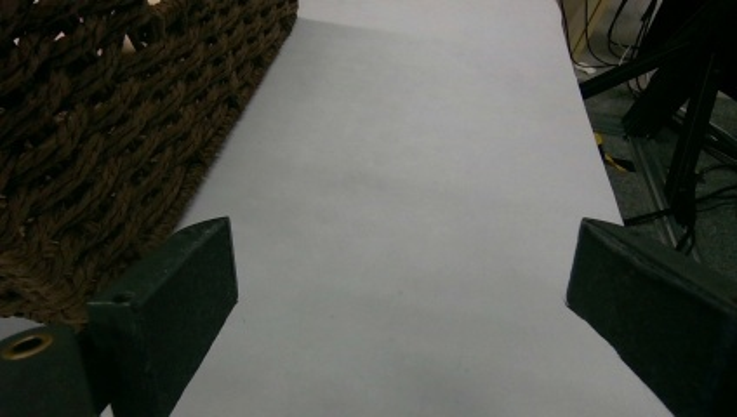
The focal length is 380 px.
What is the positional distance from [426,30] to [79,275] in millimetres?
303

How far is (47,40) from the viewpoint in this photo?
0.107 meters

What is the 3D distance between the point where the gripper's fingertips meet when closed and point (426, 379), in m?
0.077

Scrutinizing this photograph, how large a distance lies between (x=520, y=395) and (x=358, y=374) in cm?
6.6

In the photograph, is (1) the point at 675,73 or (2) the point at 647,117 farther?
(2) the point at 647,117

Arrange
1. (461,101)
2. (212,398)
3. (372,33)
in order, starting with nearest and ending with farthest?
1. (212,398)
2. (461,101)
3. (372,33)

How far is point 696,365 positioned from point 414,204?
0.152 meters

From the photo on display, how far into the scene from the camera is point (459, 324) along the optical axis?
0.554 feet

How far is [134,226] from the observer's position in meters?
0.154

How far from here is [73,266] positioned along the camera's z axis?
127mm

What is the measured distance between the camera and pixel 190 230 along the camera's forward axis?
83mm

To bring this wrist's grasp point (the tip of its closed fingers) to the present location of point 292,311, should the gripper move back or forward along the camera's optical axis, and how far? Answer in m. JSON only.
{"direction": "forward", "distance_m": 0.053}

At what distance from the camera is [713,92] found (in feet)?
3.134

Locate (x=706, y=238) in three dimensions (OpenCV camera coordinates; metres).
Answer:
(1.005, 0.092, 1.112)

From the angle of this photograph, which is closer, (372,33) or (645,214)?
(372,33)

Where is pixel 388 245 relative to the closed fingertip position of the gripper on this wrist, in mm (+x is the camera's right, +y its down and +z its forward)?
(2, 12, 78)

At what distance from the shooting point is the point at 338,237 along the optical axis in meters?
0.191

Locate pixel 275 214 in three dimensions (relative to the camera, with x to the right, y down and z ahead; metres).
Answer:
(-0.048, 0.003, 0.196)

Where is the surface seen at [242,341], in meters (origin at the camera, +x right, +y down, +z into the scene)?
(-0.052, 0.055, 0.156)

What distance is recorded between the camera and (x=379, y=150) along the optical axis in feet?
0.758

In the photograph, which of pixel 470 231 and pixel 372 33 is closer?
pixel 470 231

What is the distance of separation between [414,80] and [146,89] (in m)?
0.184

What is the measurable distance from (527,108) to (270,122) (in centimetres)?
18.0

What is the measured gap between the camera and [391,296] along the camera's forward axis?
6.86 inches

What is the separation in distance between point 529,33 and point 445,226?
9.41 inches

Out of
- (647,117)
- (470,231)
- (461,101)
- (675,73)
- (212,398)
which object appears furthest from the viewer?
(647,117)

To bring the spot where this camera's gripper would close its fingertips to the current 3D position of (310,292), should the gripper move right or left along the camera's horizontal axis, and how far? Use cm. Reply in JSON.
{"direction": "left", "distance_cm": 3.5}
